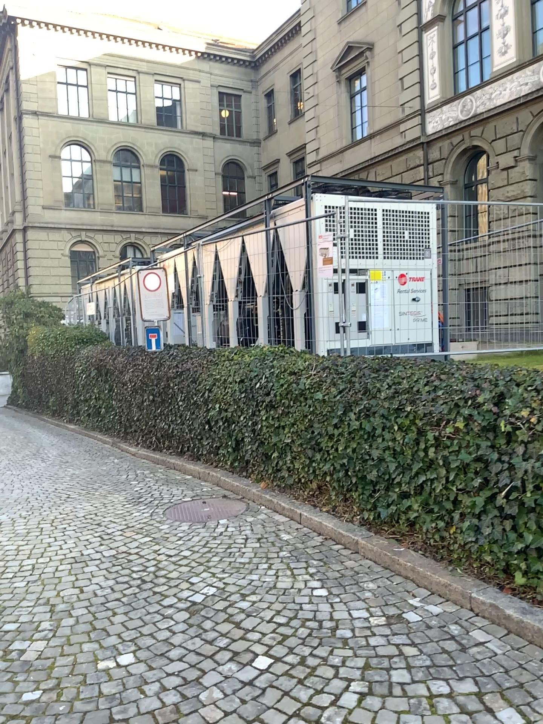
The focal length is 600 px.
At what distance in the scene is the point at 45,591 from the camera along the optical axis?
3.66 meters

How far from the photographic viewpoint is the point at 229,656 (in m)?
2.88

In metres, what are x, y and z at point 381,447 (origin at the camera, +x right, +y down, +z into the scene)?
(0.78, 0.65, 4.21)

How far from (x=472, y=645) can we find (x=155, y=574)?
195cm

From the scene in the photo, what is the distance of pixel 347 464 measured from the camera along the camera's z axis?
4.56m

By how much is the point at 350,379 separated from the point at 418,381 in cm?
70

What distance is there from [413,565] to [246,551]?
3.75 ft

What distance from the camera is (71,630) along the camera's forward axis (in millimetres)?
3178

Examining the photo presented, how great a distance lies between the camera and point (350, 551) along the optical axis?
3992mm

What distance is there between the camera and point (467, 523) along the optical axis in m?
3.50

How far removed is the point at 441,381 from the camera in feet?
12.9

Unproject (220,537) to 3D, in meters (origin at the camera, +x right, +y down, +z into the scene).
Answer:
(-0.36, 1.34, 4.40)

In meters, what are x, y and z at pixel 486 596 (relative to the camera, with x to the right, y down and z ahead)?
(1.14, 1.28, 3.17)

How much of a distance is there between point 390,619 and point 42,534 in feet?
9.22

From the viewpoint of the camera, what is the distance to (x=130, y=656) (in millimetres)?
2918

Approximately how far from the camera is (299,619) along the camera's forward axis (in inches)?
125

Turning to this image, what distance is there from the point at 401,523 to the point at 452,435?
74 centimetres
